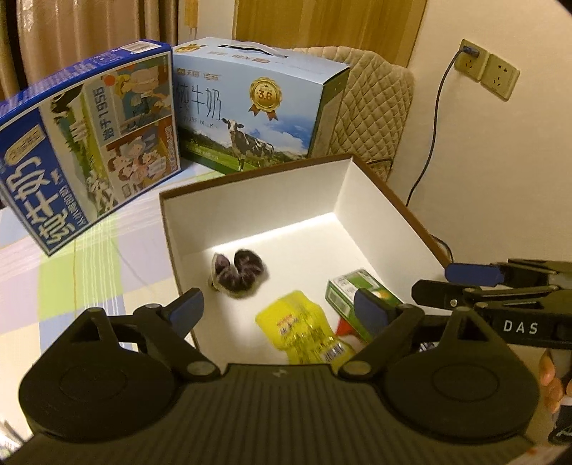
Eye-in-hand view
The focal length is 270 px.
1. What depth does the camera see point (272, 320) at (centimetres)? Reply in plain English.
Around 27.2cm.
2. Point (135, 161) closer than point (496, 184)?
Yes
3. Is point (145, 238) or is point (435, 210) the farther one from the camera? Reply in plain English.
It would be point (435, 210).
